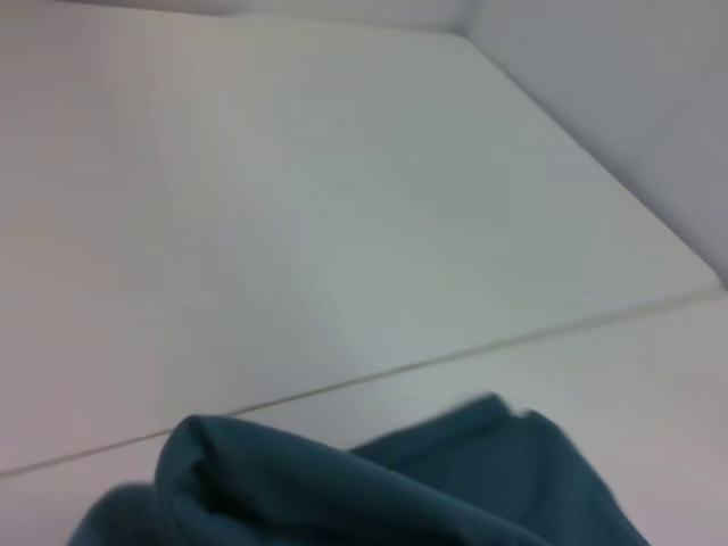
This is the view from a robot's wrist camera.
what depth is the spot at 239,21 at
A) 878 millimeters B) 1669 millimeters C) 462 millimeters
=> A
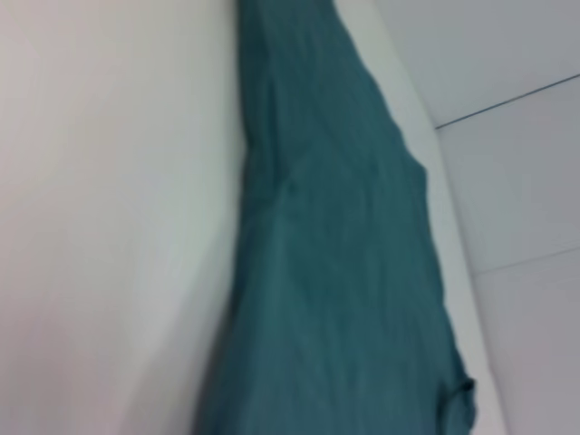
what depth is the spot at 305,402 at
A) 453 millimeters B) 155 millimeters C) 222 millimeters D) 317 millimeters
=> D
